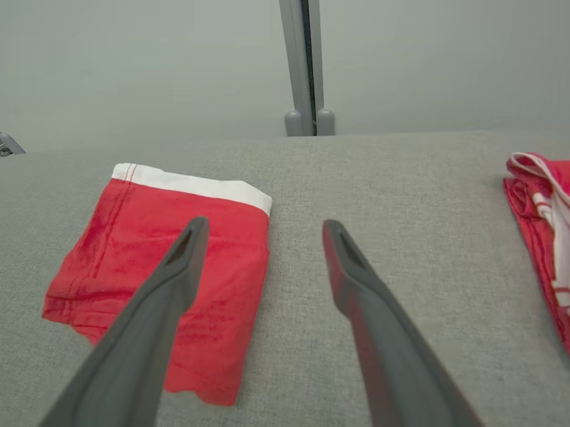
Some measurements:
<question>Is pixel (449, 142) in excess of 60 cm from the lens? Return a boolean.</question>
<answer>false</answer>
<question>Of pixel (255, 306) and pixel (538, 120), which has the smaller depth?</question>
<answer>pixel (255, 306)</answer>
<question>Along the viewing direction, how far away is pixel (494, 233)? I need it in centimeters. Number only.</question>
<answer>23.9</answer>
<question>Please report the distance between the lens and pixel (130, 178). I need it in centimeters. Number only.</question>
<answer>25.2</answer>
